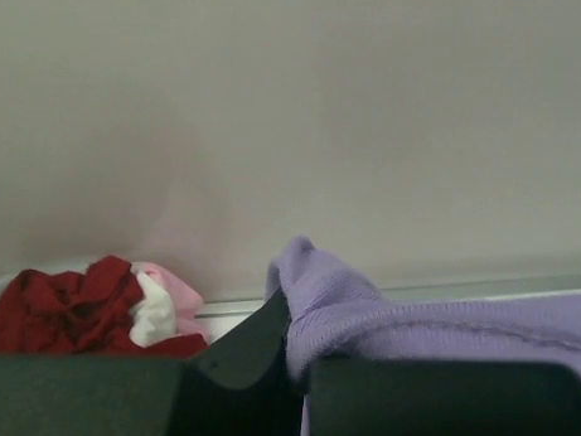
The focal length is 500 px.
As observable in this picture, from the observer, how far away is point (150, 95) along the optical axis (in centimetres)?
56.1

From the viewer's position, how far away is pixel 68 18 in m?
0.504

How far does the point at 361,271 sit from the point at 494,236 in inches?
8.37

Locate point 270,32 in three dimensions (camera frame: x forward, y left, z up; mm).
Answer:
(510, 20, 192)

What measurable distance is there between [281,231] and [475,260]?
1.033 ft

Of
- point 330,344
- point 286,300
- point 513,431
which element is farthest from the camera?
point 286,300

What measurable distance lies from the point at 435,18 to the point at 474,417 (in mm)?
533

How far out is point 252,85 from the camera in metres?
0.552

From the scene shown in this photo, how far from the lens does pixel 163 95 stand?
56.1cm

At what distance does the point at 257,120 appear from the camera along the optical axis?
584 millimetres

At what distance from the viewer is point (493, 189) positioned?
0.662 m

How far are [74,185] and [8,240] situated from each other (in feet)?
0.529

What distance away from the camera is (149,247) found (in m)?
0.743

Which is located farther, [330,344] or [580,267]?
[580,267]

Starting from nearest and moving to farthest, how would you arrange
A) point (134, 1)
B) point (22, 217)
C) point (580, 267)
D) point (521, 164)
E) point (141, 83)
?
point (134, 1), point (141, 83), point (521, 164), point (22, 217), point (580, 267)

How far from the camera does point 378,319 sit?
0.095m

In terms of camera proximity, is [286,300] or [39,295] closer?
[286,300]

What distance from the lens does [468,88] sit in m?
0.551

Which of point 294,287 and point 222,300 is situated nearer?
point 294,287

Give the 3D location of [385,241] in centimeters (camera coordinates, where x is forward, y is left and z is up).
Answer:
(73.4, -14.2, -3.5)

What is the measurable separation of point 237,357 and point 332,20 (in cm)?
48.1

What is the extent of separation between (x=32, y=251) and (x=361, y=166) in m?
0.492

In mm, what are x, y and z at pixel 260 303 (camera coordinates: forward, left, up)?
(819, 48, -139)
